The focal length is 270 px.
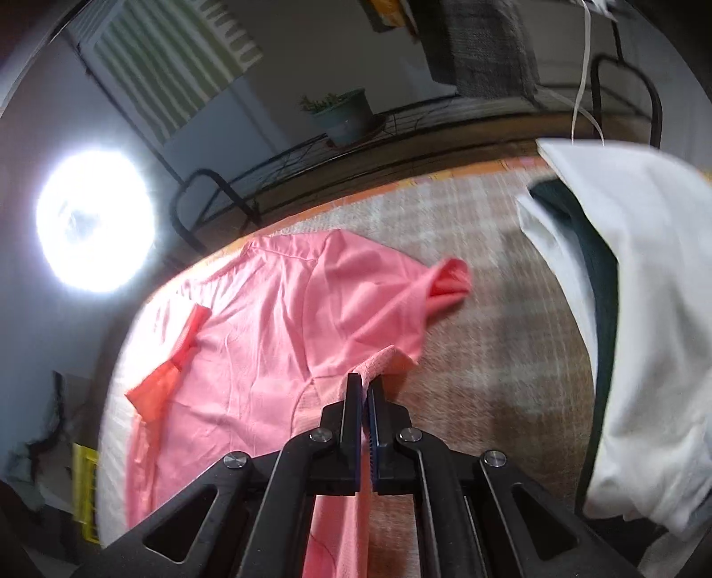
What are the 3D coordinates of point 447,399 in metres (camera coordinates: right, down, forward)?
(0.046, 0.047, 0.130)

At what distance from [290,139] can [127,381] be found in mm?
1180

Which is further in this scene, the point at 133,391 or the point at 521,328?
the point at 133,391

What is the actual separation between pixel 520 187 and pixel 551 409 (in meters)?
0.173

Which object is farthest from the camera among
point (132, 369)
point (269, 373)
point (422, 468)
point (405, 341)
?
point (132, 369)

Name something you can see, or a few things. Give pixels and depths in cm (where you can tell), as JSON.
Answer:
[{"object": "bright ring lamp", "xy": [94, 222]}, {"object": "plant pot", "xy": [347, 116], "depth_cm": 51.9}, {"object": "dress", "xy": [267, 338], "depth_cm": 21.0}]

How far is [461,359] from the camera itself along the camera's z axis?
5.46 inches

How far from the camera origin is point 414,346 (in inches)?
5.98

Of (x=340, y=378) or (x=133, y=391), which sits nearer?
(x=340, y=378)

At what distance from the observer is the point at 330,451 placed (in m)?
0.075

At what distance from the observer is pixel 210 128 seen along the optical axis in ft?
3.195

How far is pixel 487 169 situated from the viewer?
0.211 meters

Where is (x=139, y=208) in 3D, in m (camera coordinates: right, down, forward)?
(-0.385, -0.177, 0.343)

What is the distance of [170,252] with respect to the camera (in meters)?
0.469

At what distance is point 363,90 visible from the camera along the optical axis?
0.503 metres

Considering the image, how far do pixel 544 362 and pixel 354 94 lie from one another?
657mm

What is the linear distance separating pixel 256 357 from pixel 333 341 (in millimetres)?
72

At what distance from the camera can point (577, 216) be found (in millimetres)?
94
